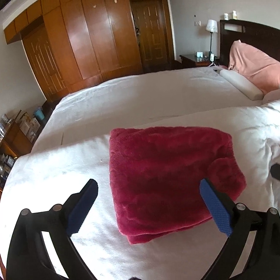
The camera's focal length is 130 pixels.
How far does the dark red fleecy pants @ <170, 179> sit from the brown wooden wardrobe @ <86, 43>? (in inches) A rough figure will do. 99 inches
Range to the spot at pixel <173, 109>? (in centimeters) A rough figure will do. 74 centimeters
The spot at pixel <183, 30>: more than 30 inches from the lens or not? yes
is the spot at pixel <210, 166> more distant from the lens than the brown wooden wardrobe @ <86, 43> no
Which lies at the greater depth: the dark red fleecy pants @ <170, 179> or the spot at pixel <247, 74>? the spot at pixel <247, 74>
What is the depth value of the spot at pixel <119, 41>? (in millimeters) 1814 millimeters
